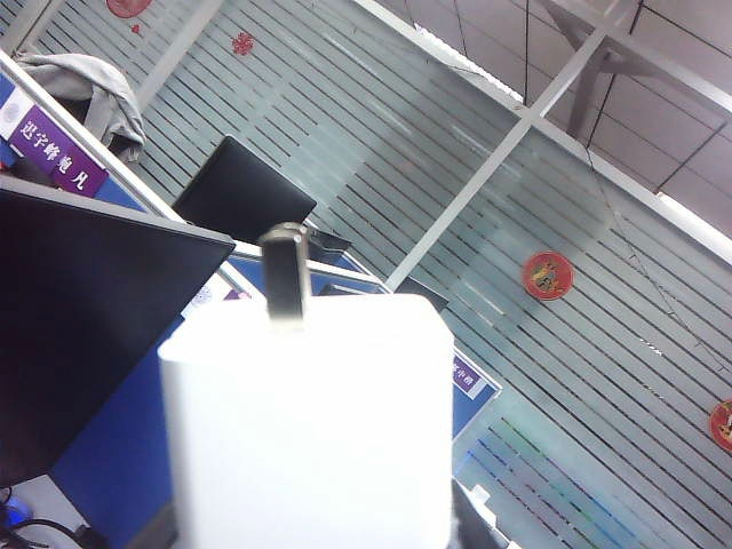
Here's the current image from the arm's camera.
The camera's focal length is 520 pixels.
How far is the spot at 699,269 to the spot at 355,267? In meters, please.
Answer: The estimated distance from the spot at 355,267 to the spot at 699,269 is 1.053 m.
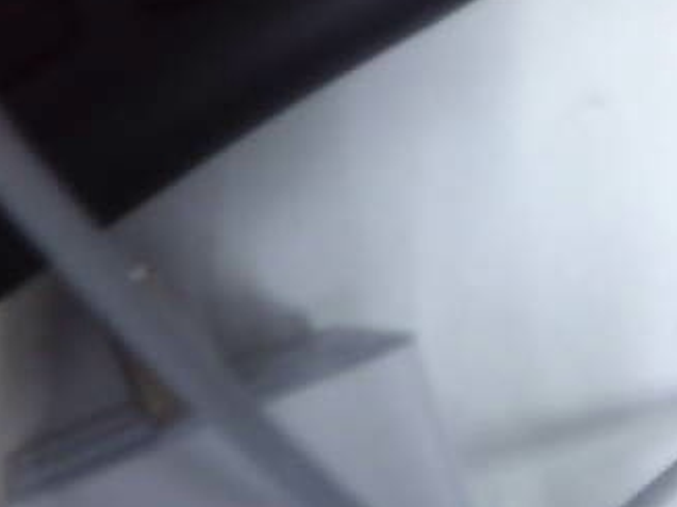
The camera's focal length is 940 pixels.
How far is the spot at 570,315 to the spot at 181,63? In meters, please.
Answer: The estimated distance from the spot at 181,63 to the spot at 570,315 is 0.070 m.
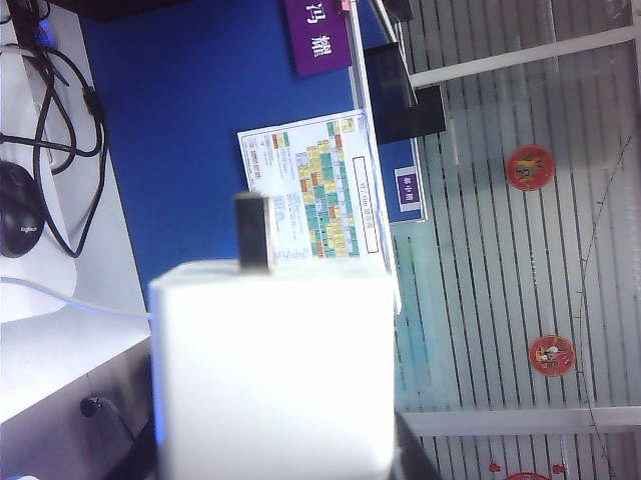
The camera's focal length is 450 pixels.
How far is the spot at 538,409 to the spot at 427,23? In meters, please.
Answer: The estimated distance from the spot at 427,23 to the spot at 538,409 is 1.412 m.
